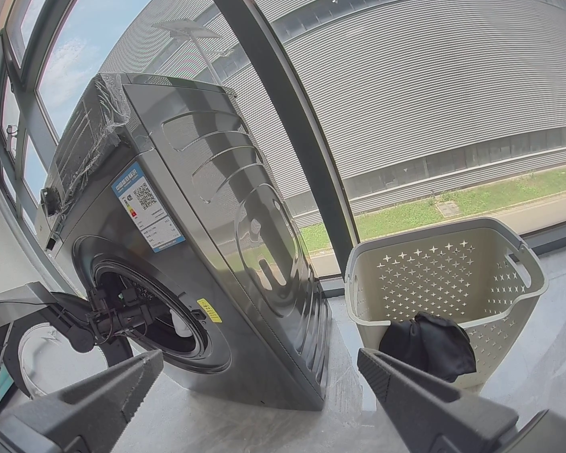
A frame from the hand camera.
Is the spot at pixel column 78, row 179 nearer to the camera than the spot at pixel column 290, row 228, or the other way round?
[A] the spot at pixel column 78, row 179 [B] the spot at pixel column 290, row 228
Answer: [A]
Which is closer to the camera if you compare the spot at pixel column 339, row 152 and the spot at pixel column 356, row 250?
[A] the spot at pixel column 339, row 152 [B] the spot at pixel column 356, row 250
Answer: [B]
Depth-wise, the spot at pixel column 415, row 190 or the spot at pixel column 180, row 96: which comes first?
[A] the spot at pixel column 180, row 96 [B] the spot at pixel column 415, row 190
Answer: [A]
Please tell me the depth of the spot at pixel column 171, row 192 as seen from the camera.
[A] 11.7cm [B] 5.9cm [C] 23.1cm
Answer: [C]
